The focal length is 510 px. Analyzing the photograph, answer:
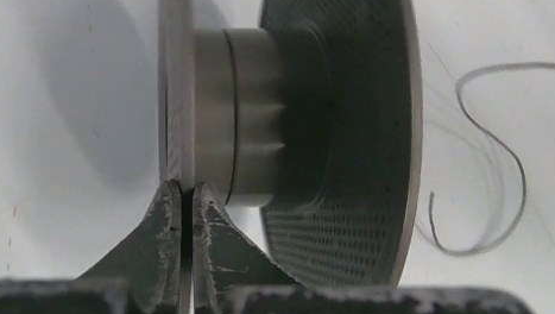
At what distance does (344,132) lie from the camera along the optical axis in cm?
17.8

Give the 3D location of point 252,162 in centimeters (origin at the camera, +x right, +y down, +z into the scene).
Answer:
(-1.0, 0.2, 18.5)

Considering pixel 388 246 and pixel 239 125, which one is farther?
pixel 239 125

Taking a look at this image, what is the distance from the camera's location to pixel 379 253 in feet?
0.511

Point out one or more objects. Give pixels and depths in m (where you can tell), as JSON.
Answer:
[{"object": "spool", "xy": [336, 69], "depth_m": 0.182}, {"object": "cable", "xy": [523, 188]}]

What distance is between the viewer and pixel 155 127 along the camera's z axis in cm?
33.0

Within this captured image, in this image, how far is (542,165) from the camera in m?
0.390

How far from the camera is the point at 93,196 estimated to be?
318 mm

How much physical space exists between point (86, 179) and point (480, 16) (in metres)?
0.300

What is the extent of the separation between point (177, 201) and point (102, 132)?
8.74 inches

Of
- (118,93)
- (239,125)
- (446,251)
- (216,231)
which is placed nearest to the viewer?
(216,231)

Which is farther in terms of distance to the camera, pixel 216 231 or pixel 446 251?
pixel 446 251

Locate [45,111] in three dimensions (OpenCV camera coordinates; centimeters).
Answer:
(-15.2, -3.0, 31.5)

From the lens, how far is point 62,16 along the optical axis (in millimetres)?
321

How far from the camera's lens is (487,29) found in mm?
389

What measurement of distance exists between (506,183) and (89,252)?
0.943ft

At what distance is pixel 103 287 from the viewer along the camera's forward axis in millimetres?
34

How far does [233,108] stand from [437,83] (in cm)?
23.7
